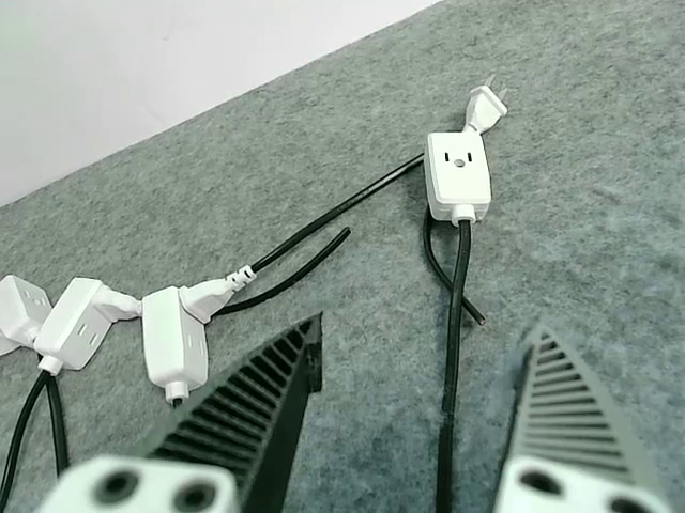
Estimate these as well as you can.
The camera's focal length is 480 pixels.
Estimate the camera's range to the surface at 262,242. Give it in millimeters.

290 millimeters

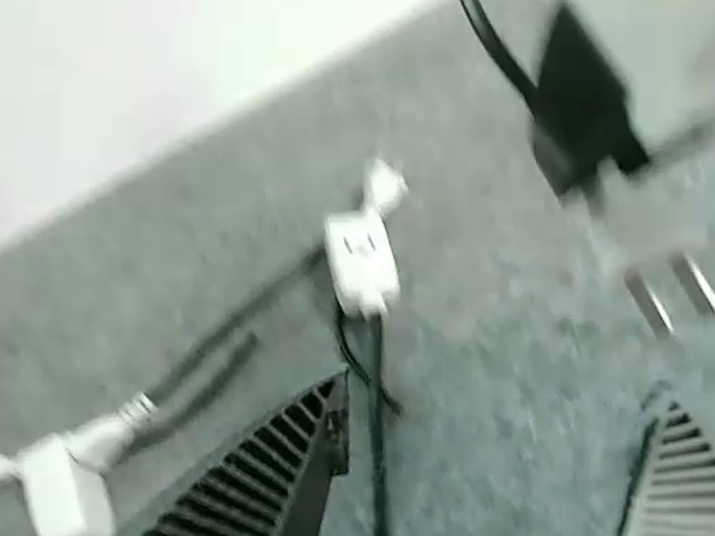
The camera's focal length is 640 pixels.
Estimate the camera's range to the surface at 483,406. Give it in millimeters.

254 millimeters

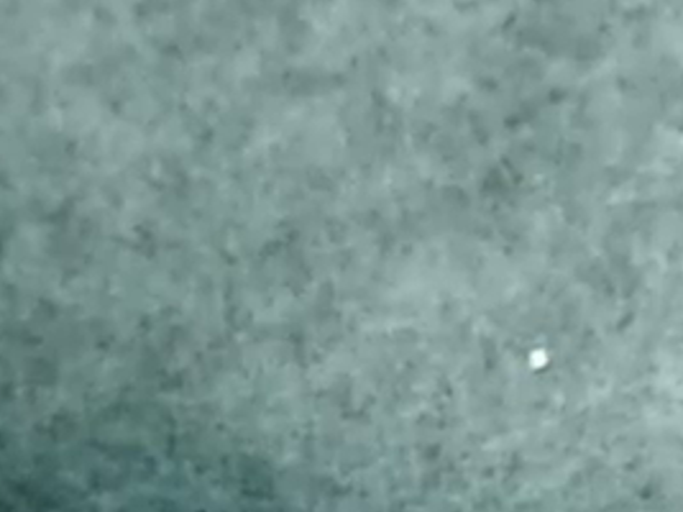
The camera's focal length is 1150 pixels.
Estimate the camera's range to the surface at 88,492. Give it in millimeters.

113 millimeters

